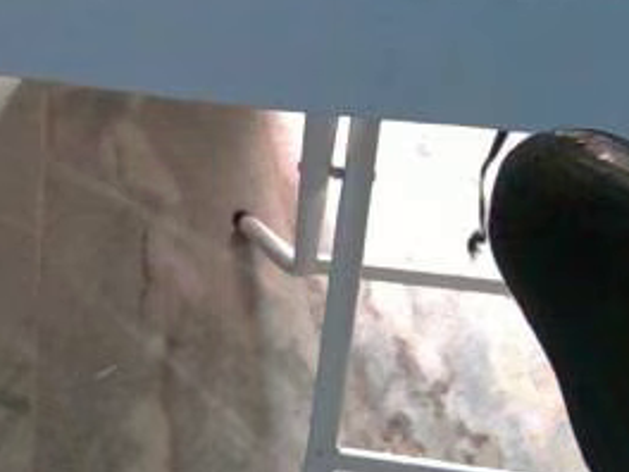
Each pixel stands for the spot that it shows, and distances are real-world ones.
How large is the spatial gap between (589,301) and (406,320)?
3.485ft

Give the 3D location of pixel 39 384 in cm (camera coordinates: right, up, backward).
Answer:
(-29.2, -16.0, -102.4)

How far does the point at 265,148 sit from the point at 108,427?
49.4 centimetres

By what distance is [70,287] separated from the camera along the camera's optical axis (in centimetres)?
113.2

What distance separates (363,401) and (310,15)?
872 millimetres

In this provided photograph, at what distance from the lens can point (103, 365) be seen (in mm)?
1052

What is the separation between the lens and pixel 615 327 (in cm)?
8.8

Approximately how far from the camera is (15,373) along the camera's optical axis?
103.4 cm

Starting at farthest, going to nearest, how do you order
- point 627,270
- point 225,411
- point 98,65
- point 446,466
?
point 225,411
point 446,466
point 98,65
point 627,270

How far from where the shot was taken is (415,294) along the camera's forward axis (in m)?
1.182

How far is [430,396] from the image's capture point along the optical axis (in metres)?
1.073

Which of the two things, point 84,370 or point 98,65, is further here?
point 84,370

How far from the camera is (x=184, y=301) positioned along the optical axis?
1.134m

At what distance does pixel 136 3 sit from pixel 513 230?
14.1 cm

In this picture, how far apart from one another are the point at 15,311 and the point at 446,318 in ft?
1.609

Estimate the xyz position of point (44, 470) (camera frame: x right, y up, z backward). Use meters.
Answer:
(-0.265, -0.231, -0.953)

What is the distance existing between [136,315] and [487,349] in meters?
0.387

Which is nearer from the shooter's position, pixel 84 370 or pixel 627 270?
pixel 627 270

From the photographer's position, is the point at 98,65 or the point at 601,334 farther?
the point at 98,65

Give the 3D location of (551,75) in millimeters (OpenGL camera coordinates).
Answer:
(50, 35, -219)

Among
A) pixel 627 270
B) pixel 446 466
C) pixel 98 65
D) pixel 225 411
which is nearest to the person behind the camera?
pixel 627 270

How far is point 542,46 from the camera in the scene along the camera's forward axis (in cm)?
21.5

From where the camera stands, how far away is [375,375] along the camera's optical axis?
1088 millimetres
